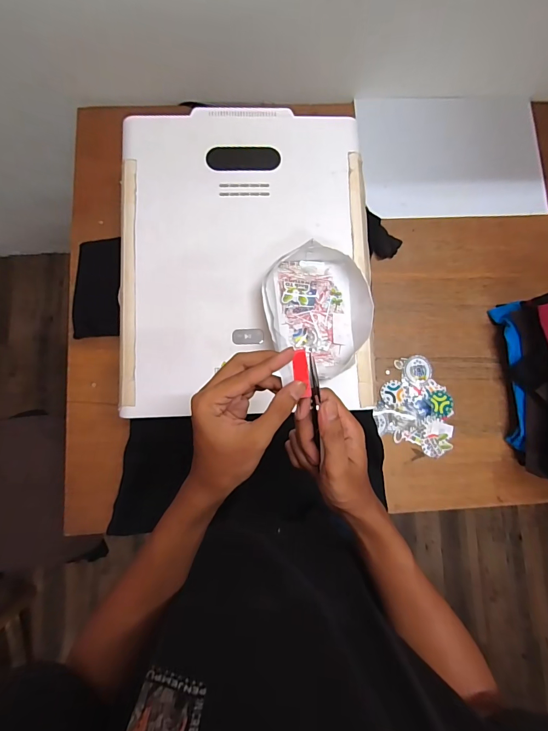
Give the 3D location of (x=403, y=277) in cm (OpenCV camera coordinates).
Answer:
(27.7, -19.0, 77.3)

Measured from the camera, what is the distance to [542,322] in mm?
641

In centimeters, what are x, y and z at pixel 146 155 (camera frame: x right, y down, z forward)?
(-21.3, -34.8, 59.8)

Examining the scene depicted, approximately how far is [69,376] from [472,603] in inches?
65.78

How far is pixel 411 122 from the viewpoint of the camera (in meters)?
0.879

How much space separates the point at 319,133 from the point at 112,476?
71.2cm

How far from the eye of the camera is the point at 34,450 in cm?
127.0

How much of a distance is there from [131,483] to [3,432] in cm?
77.9

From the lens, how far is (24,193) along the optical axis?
1.561 meters

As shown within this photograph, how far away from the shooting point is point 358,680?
26.5 cm

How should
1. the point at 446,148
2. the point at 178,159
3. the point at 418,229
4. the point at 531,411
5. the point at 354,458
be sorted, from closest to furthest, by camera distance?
1. the point at 354,458
2. the point at 178,159
3. the point at 531,411
4. the point at 418,229
5. the point at 446,148

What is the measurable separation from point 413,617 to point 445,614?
32 millimetres

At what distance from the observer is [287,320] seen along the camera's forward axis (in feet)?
1.852

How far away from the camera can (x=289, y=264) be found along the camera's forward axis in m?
0.573

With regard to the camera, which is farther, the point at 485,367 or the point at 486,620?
the point at 486,620

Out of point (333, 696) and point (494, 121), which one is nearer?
point (333, 696)

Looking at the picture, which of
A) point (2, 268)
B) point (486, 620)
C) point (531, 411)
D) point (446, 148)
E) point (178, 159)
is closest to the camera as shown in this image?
point (178, 159)

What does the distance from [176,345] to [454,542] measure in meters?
1.446

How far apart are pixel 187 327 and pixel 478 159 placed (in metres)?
0.813

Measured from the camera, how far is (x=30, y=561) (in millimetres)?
1305

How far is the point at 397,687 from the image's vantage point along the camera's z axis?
263 mm

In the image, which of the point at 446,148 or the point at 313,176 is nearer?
the point at 313,176

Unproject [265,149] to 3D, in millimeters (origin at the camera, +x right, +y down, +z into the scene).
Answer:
(-14, -363, 607)
